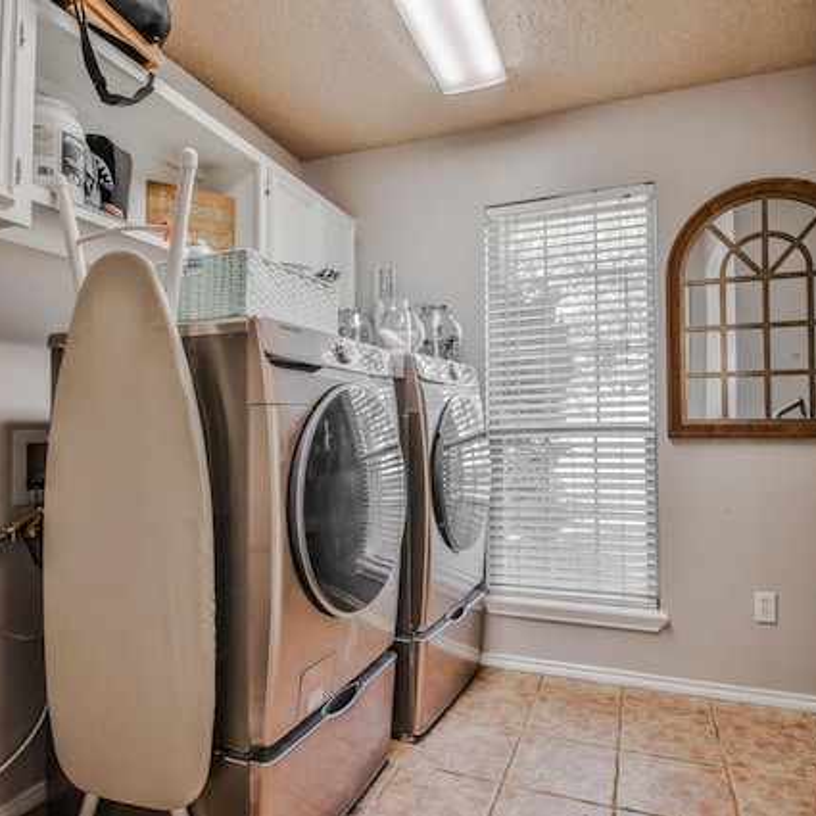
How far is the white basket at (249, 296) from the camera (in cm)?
138.8
